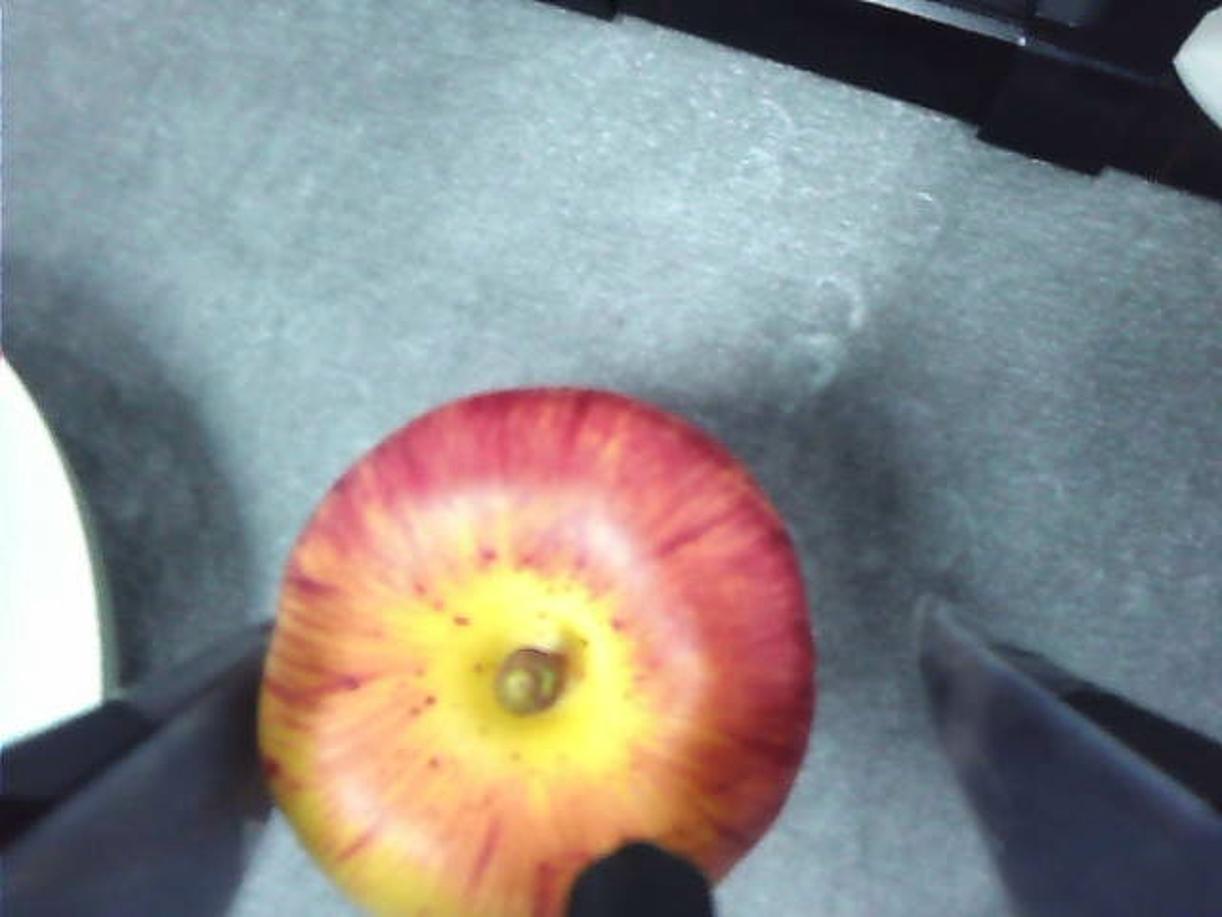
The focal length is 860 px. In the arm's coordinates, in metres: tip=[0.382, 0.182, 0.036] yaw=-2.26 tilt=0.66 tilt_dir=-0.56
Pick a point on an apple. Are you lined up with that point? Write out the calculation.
Apple: at (537, 660)
Going straight down, the gripper lands at: (625, 622)
Gap right in the image: about -0.006 m
Gap up in the image: about -0.007 m
Image right, in the arm's axes = (cos(yaw), sin(yaw)) = (cos(-2.26), sin(-2.26)) = (-0.636, -0.772)
Image up, in the arm's axes = (-sin(yaw), cos(yaw)) = (0.772, -0.636)
Move = gap right * image right + gap up * image up = -0.006 * (-0.636, -0.772) + (-0.007) * (0.772, -0.636) = (-0.002, 0.009) m
New position = tip + move = (0.382, 0.182) + (-0.002, 0.009) = (0.380, 0.191) m
Distance to move = sqrt((-0.002)^2 + 0.009^2) = 0.009 m
Lined up (within 0.02 m)? 0.009 < 0.02, so yes
